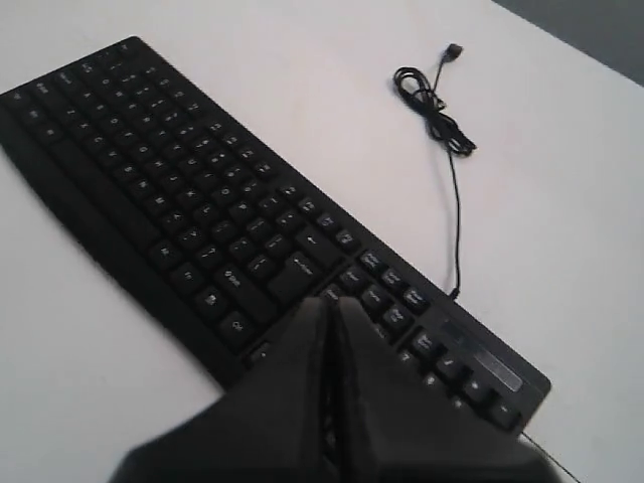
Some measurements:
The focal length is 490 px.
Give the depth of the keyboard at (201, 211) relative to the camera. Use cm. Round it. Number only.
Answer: 34
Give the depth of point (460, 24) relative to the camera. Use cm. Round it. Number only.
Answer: 56
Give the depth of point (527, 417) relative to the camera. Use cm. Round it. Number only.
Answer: 29
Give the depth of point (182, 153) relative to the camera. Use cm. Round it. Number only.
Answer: 37
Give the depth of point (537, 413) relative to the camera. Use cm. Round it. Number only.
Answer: 32
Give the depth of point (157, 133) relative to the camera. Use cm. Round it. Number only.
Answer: 38
